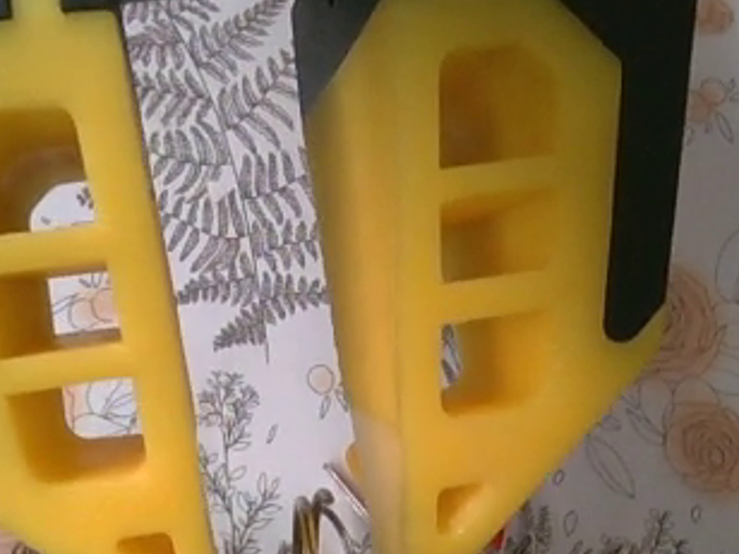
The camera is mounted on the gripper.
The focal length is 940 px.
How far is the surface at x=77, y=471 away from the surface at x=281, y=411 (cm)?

About 18.6cm.

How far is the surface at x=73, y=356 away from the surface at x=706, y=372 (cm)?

About 24.6cm.

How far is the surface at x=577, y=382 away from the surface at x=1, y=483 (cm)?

About 5.4cm.

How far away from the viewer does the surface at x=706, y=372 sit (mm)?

About 288mm.

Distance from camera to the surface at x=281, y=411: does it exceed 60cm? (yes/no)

No.

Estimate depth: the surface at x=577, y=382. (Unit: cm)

About 9.0cm.

